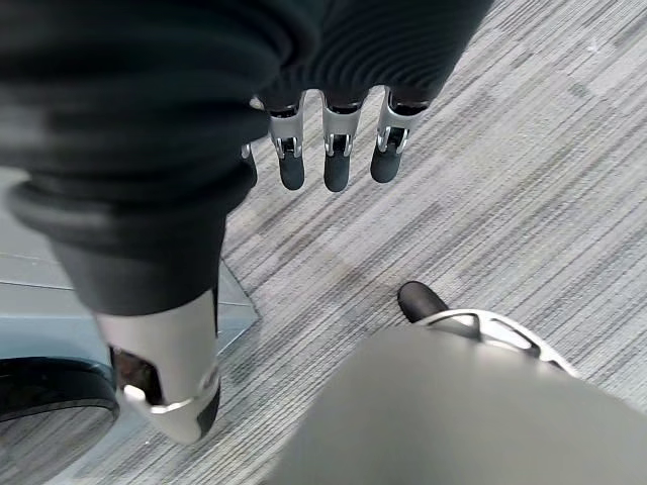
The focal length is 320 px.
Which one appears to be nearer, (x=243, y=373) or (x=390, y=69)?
(x=390, y=69)

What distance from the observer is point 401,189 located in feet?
1.956

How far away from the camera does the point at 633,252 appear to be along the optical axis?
0.500m

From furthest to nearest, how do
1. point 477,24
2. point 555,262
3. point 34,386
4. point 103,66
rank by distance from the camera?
1. point 555,262
2. point 34,386
3. point 477,24
4. point 103,66

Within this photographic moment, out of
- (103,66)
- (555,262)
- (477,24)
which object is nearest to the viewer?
(103,66)

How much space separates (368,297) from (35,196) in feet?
1.819

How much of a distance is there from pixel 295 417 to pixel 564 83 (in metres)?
0.762

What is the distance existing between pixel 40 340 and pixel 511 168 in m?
0.678

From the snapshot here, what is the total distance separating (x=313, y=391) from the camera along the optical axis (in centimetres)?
57.1

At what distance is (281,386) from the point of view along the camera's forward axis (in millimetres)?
588

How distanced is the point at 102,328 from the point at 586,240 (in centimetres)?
67.0

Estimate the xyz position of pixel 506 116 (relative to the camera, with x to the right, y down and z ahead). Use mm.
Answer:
(358, -252, 574)

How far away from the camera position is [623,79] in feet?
1.764

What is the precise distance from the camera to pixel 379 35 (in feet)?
0.218

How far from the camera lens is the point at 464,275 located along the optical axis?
0.547 metres

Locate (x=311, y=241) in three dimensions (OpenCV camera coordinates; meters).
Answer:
(0.009, -0.030, 0.621)

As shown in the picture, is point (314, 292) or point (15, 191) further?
point (314, 292)

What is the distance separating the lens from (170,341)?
0.065 meters

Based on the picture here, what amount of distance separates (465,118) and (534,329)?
0.388 metres

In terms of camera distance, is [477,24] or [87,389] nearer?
[477,24]

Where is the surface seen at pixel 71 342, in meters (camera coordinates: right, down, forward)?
(-0.201, 0.073, 0.273)

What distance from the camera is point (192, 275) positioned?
0.201 ft

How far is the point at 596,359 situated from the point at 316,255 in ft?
1.562
